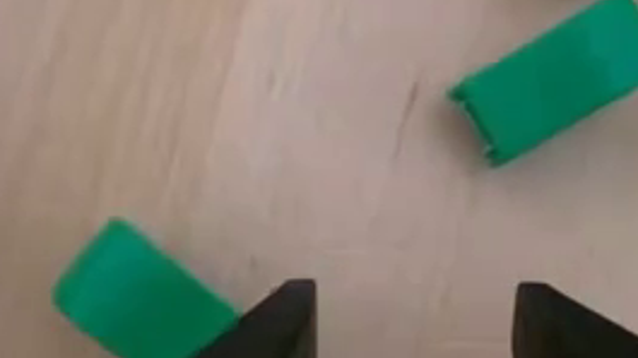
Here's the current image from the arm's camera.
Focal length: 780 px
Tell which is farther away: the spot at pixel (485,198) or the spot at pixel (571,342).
the spot at pixel (485,198)
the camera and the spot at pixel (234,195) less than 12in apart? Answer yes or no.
yes
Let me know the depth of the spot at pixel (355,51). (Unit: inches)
6.0in
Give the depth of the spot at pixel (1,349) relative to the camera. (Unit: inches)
5.4in
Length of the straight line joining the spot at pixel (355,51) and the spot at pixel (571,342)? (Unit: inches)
3.3in
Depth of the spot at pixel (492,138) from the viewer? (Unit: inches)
5.5in
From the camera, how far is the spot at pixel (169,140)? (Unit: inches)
5.8in
